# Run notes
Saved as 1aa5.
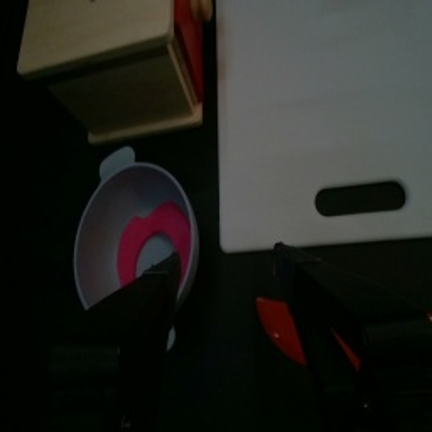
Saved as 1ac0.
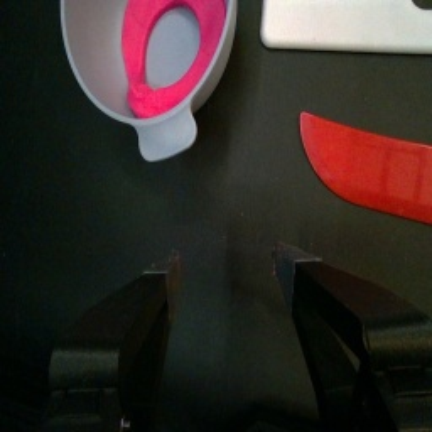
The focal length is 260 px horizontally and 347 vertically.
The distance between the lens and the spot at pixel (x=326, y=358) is 10.7cm.
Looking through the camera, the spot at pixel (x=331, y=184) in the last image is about 20.0cm away.
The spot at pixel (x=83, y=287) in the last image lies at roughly 25.4cm from the camera.
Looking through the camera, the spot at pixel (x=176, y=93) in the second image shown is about 19.9cm away.
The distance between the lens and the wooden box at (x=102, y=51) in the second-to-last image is 23.3cm.
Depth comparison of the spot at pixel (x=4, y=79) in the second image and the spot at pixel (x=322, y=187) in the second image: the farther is the spot at pixel (x=4, y=79) in the second image.
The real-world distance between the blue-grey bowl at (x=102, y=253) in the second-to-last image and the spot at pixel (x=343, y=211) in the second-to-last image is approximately 25.4cm.
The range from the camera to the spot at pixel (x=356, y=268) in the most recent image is 19.9cm.
